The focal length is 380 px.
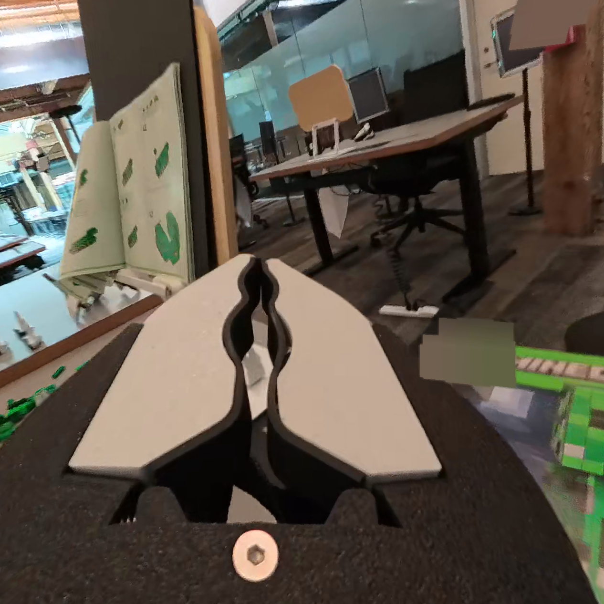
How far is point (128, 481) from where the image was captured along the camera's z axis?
0.197ft

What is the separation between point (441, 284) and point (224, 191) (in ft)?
6.172

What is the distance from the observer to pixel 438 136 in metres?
1.441

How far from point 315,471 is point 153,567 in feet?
0.101

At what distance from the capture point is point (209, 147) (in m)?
0.281

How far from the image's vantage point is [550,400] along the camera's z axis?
0.248 meters

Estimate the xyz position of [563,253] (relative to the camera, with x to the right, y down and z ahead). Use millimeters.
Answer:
(1224, -243, 1986)

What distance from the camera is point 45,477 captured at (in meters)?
0.058

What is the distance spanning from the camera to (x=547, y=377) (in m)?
0.265

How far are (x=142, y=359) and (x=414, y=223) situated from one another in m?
2.582

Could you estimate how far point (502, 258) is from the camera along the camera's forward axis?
2.065m

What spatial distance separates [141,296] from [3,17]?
5.076 metres

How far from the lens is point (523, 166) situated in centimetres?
344.9

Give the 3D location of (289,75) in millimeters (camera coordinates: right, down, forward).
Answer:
(-195, -2820, 4672)

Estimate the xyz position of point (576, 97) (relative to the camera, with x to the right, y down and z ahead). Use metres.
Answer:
(1.185, -0.908, 1.812)

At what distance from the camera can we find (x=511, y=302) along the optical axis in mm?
1720
